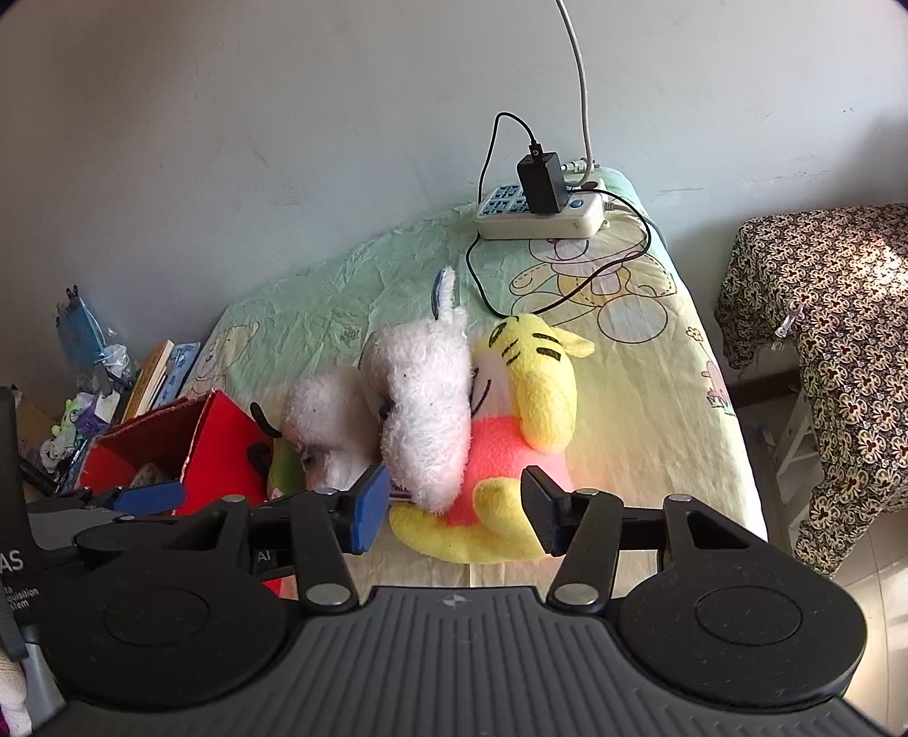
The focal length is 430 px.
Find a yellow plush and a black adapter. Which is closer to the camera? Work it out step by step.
Yellow plush: at (525, 387), depth ~ 24.3 cm
Black adapter: at (540, 175), depth ~ 42.2 cm
Compare the depths: 24.3 < 42.2
Closer to the camera: yellow plush
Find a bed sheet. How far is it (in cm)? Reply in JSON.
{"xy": [657, 423], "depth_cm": 29.2}
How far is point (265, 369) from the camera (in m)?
0.564
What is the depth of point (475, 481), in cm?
23.0
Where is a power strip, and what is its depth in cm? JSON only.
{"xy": [503, 216], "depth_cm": 50.2}
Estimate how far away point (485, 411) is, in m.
0.266
